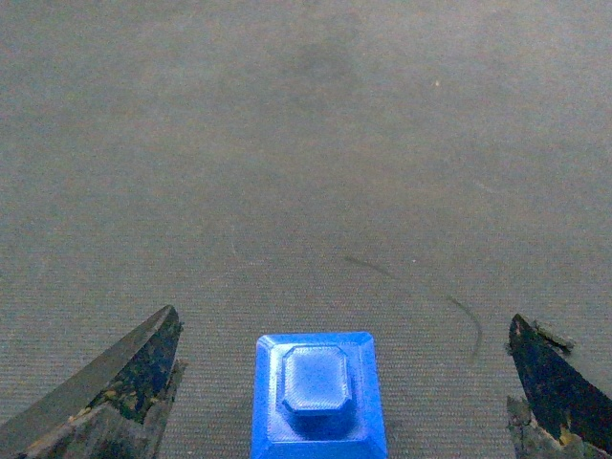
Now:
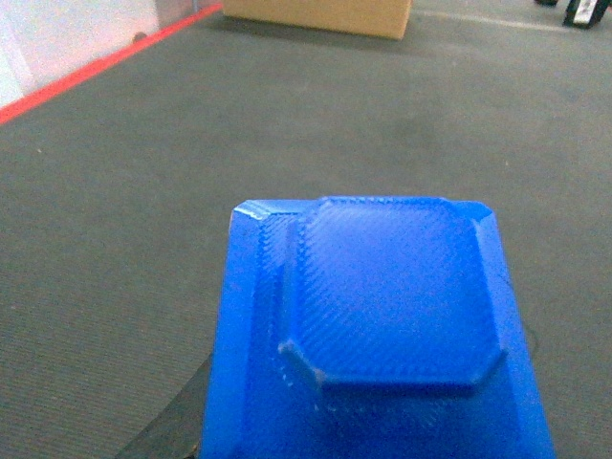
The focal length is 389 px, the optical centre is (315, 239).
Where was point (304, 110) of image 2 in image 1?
[184, 51]
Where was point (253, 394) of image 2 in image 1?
moved
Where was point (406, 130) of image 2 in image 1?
[314, 58]
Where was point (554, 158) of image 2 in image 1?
[493, 67]
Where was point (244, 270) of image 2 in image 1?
moved
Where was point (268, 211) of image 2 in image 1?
moved
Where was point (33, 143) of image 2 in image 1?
out of view
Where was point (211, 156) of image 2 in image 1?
[55, 137]
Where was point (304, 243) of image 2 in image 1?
moved
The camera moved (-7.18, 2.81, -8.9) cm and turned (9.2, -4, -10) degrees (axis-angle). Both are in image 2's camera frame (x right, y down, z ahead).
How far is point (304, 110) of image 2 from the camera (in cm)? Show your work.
Match in image 1: (184, 51)
Lens distortion: small
With the camera's turn undone = (184, 51) rotated by (-9.2, 4, 10) degrees = (247, 110)
Shift in x = 247 - 304 = -57 px
Pixels from centre = 247 - 315 = -68 px
Depth = (focal length * move right - pixels from centre * move ahead) / shift = (389 * (-7.18) - (-68) * (-8.9)) / (-57) = (-2793.02 - 605.2) / (-57) = -3398.22 / (-57) = 59.6 cm
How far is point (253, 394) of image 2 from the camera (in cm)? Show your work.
Match in image 1: it moved, so can't triangulate
Depth: about 6.3 cm
